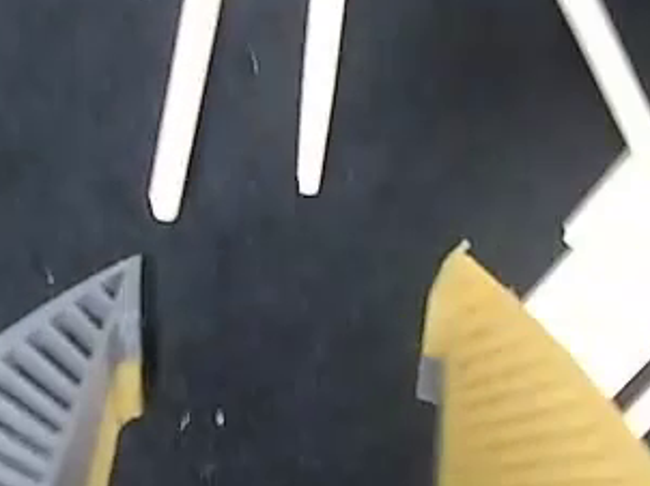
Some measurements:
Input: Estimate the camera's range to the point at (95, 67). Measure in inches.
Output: 7.2 in
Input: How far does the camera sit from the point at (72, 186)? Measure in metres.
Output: 0.193 m
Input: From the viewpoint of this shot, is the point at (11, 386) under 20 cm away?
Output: yes
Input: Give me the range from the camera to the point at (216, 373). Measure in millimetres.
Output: 215 mm
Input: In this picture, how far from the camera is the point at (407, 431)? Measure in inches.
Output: 8.9 in
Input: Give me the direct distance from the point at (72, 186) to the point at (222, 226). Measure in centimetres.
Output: 3.2 cm
